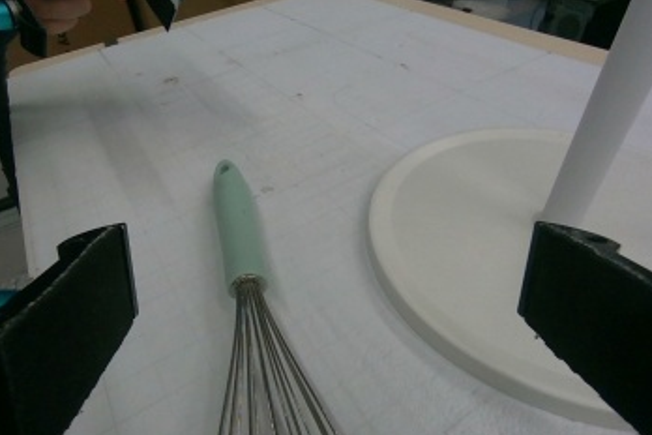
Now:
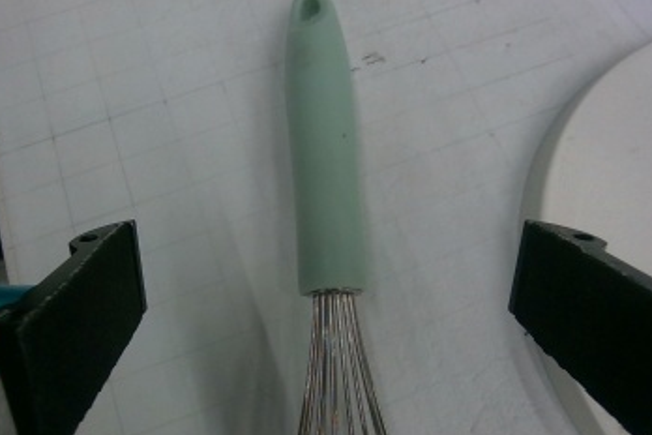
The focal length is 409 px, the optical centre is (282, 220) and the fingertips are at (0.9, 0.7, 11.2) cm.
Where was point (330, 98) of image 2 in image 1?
[235, 198]
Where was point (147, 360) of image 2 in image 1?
[133, 370]
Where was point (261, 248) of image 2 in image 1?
[207, 291]
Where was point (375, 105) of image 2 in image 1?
[270, 210]
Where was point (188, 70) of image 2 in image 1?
[158, 215]
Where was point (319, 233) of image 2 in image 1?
[234, 255]
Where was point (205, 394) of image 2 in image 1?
[174, 382]
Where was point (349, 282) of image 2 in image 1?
[253, 271]
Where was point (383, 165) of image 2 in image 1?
[278, 236]
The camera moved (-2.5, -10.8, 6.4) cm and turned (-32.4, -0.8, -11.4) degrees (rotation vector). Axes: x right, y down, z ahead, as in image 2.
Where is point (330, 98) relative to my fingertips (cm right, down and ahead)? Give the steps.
Match in image 1: (235, 198)
Lens distortion: small
Corrected for the turn = (235, 198) rotated by (32.4, 0.8, 11.4) degrees = (264, -81)
Parallax in y = -81 - 98 = -179 px
Pixels from centre = -81 - 220 = -301 px
Depth = (focal length · move down - pixels from centre · move ahead) / parallax = (409 · (-10.8) - (-301) · 6.4) / (-179) = (-4417.2 - (-1926.4)) / (-179) = -2490.8 / (-179) = 13.9 cm
Right of the camera = (x - centre x) · depth / focal length = (330 - 282) · 13.9 / 409 = 1.6 cm
Down from the camera = (y - centre y) · depth / focal length = (98 - 220) · 13.9 / 409 = -4.1 cm
Offset = (right, down, depth) - fingertips = (1.6, -4.1, 13.9) - (0.9, 0.7, 11.2) = (0.7, -4.8, 2.7) cm
Is that point where the fingertips would close? no
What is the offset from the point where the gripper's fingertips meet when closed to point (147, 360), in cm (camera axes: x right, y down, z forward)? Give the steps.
Match in image 1: (133, 370)
Lens distortion: small
Corrected for the turn = (133, 370) rotated by (32.4, 0.8, 11.4) degrees = (140, 101)
Parallax in y = 101 - 360 = -259 px
Pixels from centre = 101 - 220 = -119 px
Depth = (focal length · move down - pixels from centre · move ahead) / parallax = (409 · (-10.8) - (-119) · 6.4) / (-259) = (-4417.2 - (-761.6)) / (-259) = -3655.6 / (-259) = 14.1 cm
Right of the camera = (x - centre x) · depth / focal length = (147 - 282) · 14.1 / 409 = -4.7 cm
Down from the camera = (y - centre y) · depth / focal length = (360 - 220) · 14.1 / 409 = 4.8 cm
Offset = (right, down, depth) - fingertips = (-4.7, 4.8, 14.1) - (0.9, 0.7, 11.2) = (-5.6, 4.1, 2.9) cm
Is that point where the fingertips would close? no
